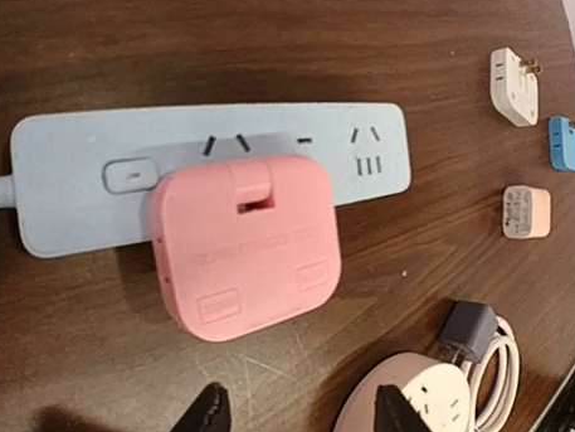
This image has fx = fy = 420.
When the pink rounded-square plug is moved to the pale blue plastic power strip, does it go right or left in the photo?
left
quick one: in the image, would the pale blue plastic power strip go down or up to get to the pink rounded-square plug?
down
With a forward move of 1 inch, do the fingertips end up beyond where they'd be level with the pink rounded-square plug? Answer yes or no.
no
